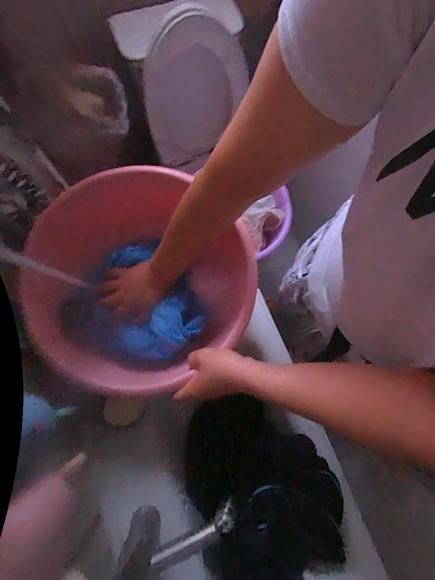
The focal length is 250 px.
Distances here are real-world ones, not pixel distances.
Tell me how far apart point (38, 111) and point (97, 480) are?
2.825 feet

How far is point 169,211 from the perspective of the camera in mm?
474

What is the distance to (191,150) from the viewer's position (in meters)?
0.97

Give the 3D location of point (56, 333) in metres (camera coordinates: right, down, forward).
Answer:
(-0.255, 0.068, 0.403)

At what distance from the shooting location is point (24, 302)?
1.310 feet

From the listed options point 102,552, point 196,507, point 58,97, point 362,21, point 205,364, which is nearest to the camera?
point 362,21

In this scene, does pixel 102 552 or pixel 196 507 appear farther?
pixel 196 507

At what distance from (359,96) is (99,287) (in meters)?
0.43

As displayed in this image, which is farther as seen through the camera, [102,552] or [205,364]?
[102,552]

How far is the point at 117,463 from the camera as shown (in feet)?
1.57

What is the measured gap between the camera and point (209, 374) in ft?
1.11

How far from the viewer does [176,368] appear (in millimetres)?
423

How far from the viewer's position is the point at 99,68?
66.8 cm

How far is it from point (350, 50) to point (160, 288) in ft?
1.27

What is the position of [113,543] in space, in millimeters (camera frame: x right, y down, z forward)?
(-159, 386, 387)

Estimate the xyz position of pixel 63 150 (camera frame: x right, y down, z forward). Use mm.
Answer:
(-462, -419, 761)

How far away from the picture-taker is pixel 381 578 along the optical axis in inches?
15.69

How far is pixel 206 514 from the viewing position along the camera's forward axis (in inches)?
16.94

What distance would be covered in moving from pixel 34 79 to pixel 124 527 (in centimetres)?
93.9

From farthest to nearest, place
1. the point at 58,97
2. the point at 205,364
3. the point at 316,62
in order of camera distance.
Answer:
the point at 58,97 → the point at 205,364 → the point at 316,62

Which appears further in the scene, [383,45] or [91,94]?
[91,94]

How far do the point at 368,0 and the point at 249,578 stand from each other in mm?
701

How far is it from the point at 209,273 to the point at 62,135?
25.35 inches
